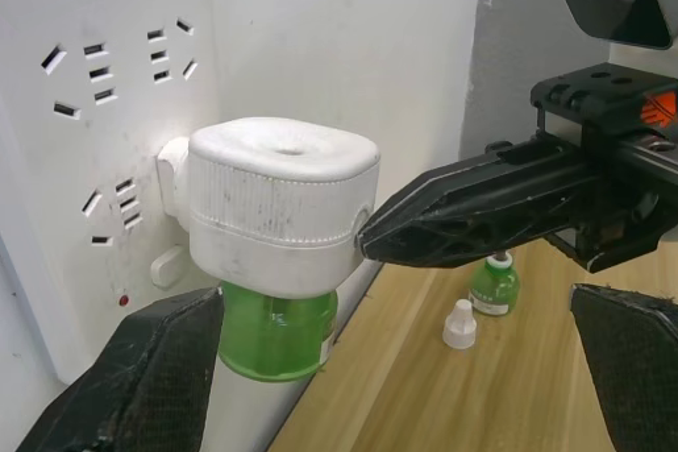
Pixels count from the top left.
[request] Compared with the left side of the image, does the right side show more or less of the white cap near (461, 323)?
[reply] more
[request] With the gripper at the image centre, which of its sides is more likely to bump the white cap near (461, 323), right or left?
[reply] right
